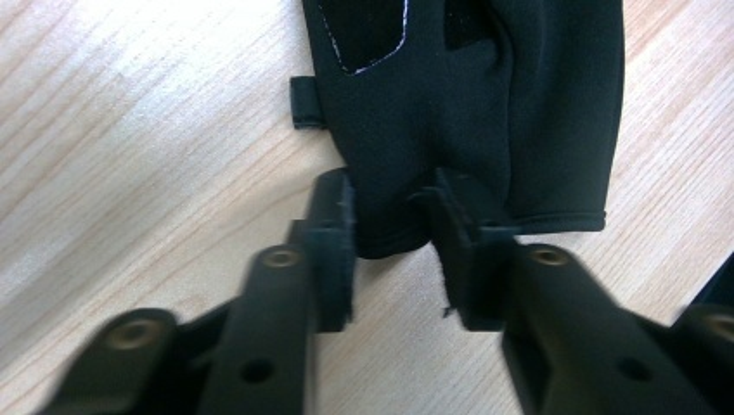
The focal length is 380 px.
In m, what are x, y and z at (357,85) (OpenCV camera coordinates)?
(-0.002, -0.030, 0.091)

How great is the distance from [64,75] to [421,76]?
0.089 metres

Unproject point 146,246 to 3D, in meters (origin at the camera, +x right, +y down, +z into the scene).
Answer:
(-0.059, 0.010, 0.099)

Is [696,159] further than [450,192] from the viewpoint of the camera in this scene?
Yes

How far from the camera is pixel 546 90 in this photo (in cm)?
11.1

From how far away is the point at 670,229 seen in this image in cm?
13.6

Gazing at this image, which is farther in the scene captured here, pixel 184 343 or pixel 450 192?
pixel 450 192

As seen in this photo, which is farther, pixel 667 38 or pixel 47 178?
pixel 667 38

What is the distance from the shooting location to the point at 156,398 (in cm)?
5.2

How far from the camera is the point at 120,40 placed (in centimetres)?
9.6

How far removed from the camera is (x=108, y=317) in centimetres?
9.8

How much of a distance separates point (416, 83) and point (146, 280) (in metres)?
0.087

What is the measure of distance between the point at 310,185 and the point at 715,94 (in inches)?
5.95

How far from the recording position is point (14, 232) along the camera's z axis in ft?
0.305

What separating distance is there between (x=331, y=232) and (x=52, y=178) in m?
0.076

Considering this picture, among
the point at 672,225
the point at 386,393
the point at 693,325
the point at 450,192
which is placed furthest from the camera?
the point at 672,225

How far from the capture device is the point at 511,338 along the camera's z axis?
0.073m

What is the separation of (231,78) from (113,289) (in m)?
0.064

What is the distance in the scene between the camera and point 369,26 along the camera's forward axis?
8.9 cm

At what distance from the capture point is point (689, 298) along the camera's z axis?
0.457 feet

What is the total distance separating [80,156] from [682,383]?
128mm

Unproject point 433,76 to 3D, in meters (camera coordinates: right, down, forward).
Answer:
(0.016, -0.032, 0.091)

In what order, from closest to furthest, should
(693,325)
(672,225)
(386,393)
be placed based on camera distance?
(693,325) → (386,393) → (672,225)
